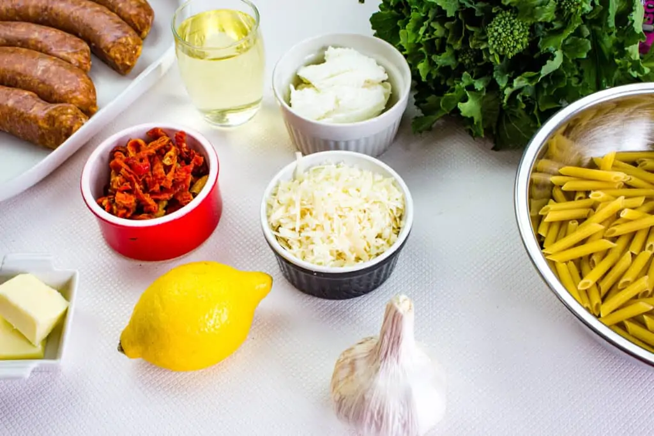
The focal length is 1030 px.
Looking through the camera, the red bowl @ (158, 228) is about 61 cm away.
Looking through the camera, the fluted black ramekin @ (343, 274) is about 59 cm away.
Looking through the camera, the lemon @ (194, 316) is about 57 cm away.
